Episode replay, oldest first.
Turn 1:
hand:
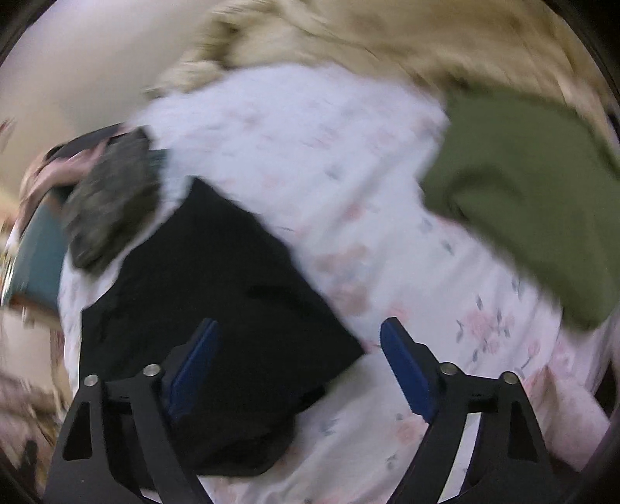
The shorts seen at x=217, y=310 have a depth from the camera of 21.6 cm.
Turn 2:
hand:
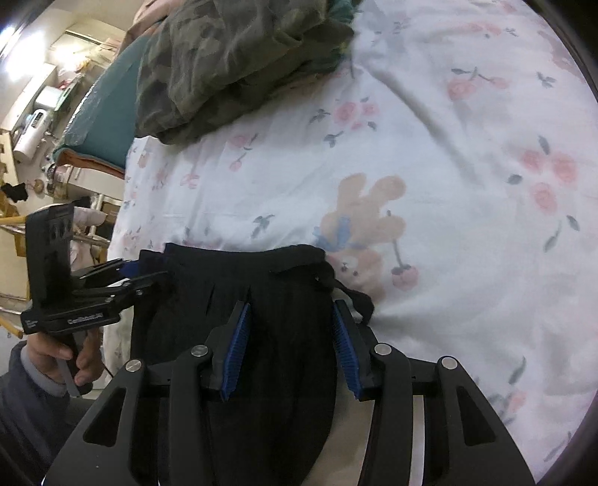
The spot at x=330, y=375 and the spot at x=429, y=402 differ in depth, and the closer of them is the spot at x=429, y=402.
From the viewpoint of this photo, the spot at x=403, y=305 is 9.5 cm away.
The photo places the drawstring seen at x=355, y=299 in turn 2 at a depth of 10.8 cm.
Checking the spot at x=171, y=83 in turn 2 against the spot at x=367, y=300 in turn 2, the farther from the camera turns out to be the spot at x=171, y=83 in turn 2.
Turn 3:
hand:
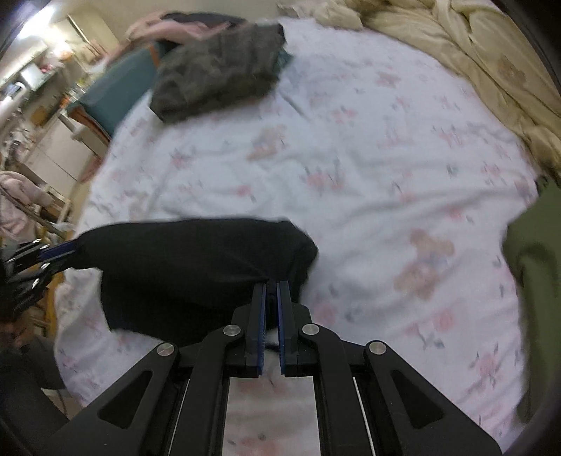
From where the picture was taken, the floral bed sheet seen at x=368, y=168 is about 21.5 cm away.
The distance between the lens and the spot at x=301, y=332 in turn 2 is 11.4 cm.
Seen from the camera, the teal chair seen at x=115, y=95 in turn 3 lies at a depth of 42.1 cm.
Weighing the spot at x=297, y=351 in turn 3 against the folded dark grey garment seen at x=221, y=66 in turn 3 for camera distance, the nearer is the spot at x=297, y=351 in turn 3.
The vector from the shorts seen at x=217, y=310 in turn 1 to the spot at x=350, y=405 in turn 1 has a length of 14.7 cm.
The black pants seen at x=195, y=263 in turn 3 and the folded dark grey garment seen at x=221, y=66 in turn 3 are 38.5 cm apart.
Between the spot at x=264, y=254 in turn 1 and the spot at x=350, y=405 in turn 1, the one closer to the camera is the spot at x=350, y=405 in turn 1.
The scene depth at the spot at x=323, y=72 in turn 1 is 35.0 cm.
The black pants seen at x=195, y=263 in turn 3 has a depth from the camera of 12.5 cm.
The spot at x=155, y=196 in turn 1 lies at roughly 38.4 cm from the camera.
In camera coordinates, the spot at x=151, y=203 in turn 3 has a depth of 29.5 cm.
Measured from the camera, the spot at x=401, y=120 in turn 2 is 11.1 cm away.
